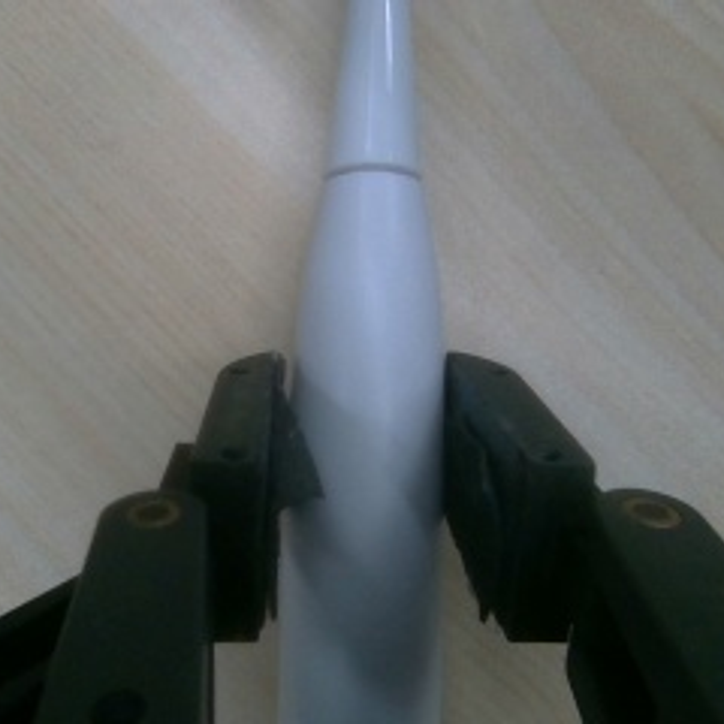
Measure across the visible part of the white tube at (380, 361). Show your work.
Physical size ≈ 2.0 cm
Edges: (296, 361), (440, 362)
Size in pixels = √((440 - 296)² + (362 - 361)²) = 144 px
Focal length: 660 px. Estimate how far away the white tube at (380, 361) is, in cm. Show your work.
Depth = focal length × physical size / size in pixels = 660 × 2.0 / 144 = 9.2 cm
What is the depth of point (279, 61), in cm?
12.3
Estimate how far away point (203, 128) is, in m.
0.123
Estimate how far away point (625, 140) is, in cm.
12.1
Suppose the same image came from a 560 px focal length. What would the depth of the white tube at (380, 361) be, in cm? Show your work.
Depth = focal length × physical size / size in pixels = 560 × 2.0 / 144 = 7.8 cm
